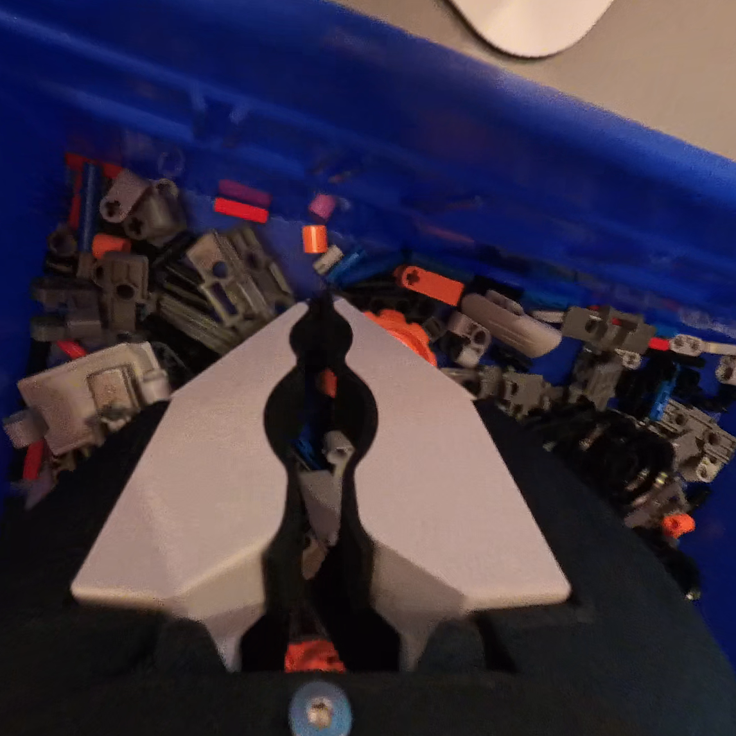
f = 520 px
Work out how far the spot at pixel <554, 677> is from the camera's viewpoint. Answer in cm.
5.8 centimeters
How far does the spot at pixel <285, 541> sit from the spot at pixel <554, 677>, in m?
0.035 meters
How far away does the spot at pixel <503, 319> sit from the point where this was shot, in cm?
17.9 centimeters
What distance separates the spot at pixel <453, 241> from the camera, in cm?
14.4 centimeters
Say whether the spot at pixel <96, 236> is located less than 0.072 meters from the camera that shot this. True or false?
False
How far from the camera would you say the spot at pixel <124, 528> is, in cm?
6.9 centimeters
